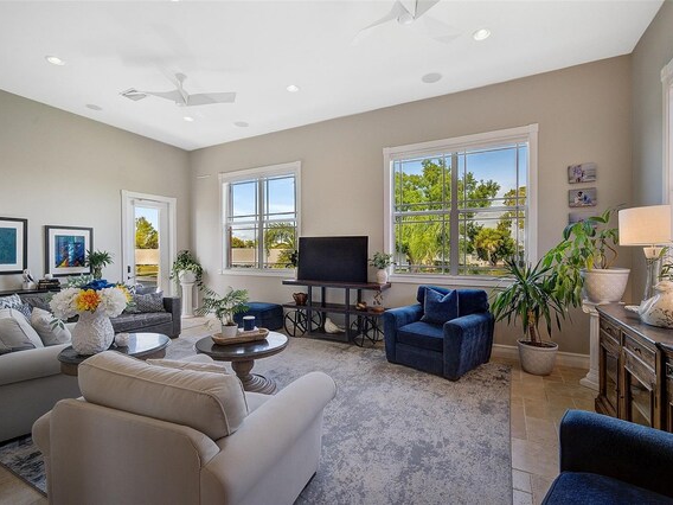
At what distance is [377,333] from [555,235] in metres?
2.49

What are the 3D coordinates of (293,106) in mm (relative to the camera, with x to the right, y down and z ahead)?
(-610, -2059, 4507)

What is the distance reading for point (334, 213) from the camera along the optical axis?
4992mm

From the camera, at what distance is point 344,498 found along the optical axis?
5.46 feet

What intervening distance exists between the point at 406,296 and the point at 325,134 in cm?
279

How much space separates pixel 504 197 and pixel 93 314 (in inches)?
169

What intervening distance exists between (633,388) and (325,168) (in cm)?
425

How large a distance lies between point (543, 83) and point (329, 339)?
4.10m

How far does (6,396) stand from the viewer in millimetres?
2104

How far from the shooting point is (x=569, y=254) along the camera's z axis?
11.7 ft

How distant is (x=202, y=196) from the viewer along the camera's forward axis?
6.35m

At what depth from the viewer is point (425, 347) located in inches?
130

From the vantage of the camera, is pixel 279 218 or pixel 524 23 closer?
pixel 524 23

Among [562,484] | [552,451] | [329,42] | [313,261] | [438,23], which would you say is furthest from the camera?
[313,261]

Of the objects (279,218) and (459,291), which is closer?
(459,291)

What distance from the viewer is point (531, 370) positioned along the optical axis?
3.30 m

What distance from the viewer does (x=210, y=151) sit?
247 inches

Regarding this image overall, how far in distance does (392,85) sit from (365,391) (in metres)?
3.50

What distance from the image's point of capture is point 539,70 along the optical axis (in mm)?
3627

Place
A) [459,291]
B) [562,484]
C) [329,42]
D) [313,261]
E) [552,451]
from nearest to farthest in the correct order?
[562,484]
[552,451]
[329,42]
[459,291]
[313,261]

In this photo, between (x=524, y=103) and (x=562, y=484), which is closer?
(x=562, y=484)

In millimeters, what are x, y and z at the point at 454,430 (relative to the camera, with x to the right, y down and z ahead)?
(843, 1276, 2304)

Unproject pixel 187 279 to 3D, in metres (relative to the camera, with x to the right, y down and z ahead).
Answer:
(-2.89, 0.52, 6.20)
